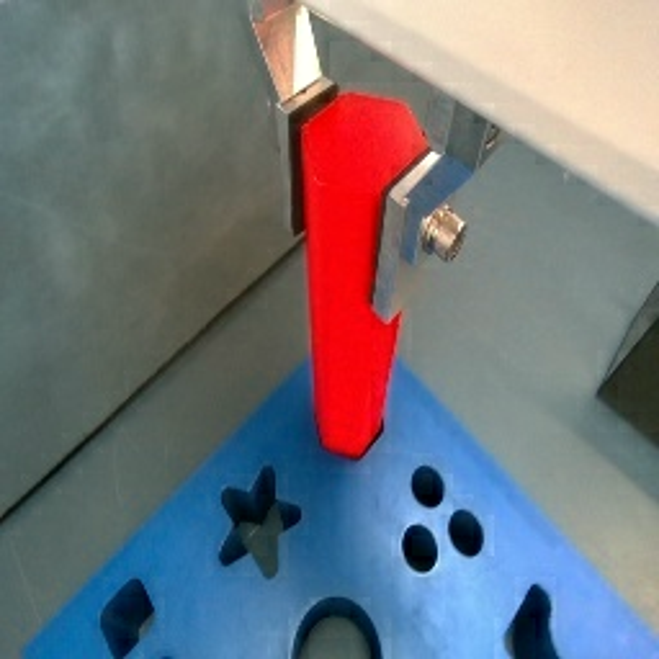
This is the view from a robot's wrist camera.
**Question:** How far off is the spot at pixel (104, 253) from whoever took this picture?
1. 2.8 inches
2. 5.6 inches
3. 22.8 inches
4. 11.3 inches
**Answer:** 4

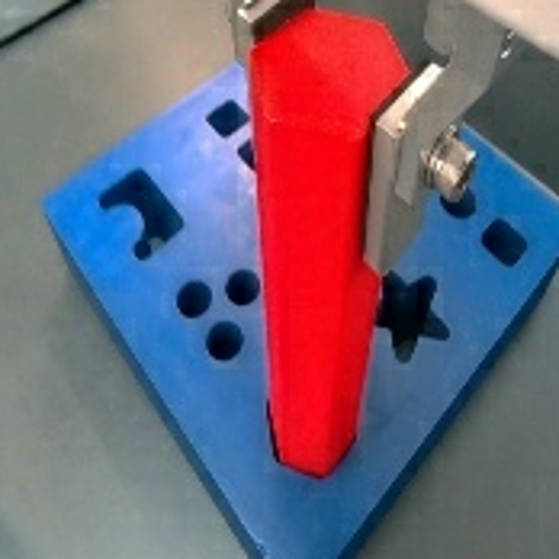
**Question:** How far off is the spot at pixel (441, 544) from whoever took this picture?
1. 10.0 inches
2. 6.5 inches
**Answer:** 1

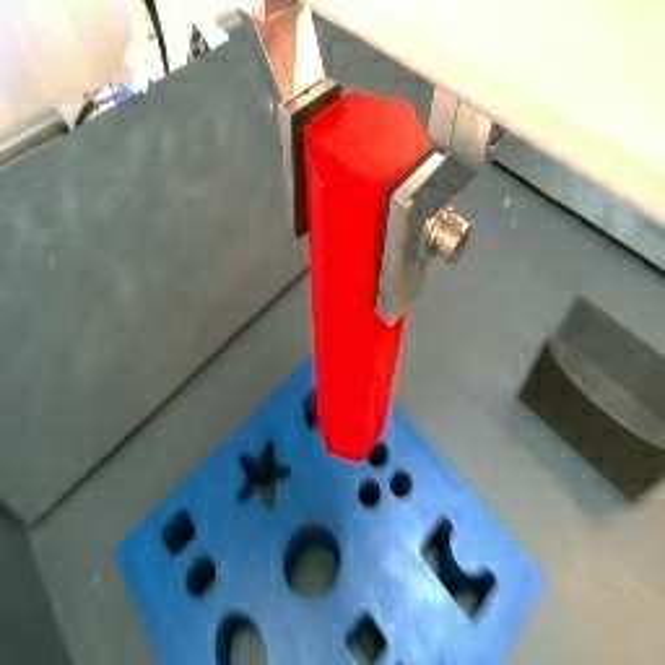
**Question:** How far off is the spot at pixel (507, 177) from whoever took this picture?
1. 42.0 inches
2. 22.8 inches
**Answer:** 2

